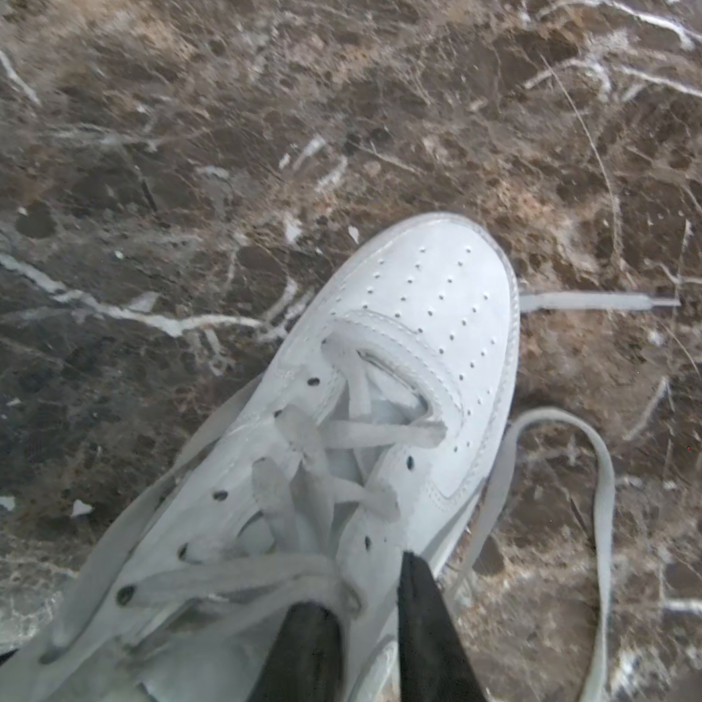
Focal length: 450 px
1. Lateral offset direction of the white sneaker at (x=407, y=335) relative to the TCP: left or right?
right
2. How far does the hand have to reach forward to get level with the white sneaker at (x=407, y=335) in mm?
69
